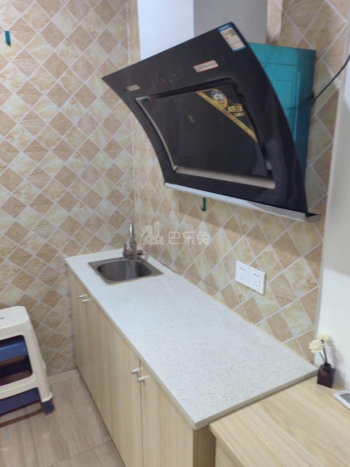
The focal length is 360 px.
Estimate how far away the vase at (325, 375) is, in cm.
118.4
